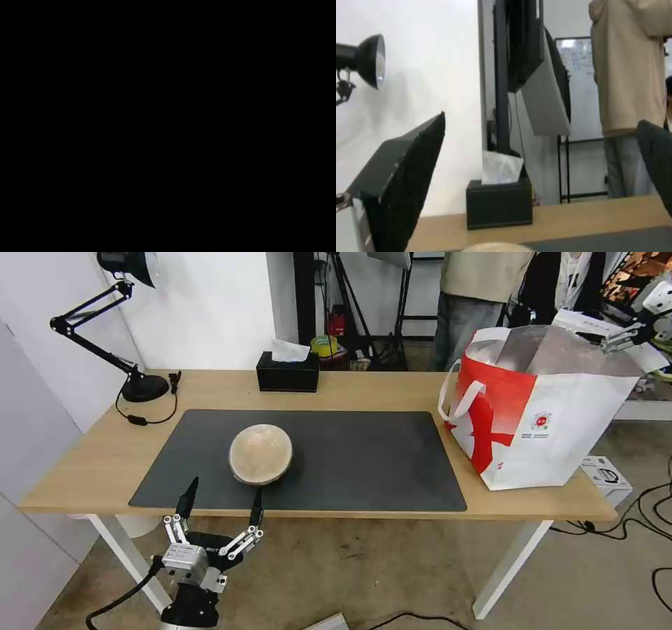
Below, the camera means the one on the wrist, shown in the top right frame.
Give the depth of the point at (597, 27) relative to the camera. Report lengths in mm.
1499 mm
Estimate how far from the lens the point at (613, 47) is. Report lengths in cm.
134.9 cm
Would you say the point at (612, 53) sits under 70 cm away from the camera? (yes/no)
no
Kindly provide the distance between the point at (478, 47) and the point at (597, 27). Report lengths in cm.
91.3 cm
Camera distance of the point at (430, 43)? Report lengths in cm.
91.3 cm
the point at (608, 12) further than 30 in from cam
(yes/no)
yes
